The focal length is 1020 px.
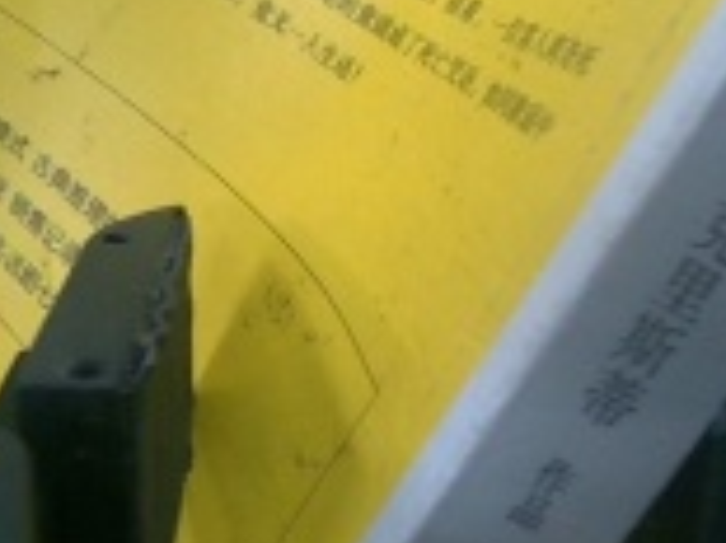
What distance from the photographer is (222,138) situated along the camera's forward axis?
0.122 meters

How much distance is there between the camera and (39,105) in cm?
13.0

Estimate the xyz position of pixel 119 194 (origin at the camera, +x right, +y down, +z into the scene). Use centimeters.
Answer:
(-3.1, -1.0, 12.7)

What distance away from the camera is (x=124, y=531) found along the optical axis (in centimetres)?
7.4

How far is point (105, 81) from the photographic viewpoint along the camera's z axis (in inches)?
5.02

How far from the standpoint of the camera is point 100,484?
72mm

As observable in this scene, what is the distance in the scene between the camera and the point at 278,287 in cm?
10.7

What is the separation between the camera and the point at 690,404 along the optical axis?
6.5 centimetres

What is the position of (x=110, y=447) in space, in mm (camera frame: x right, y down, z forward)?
(-18, 12, 71)

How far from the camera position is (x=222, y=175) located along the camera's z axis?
122mm

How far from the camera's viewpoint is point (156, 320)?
0.080 meters
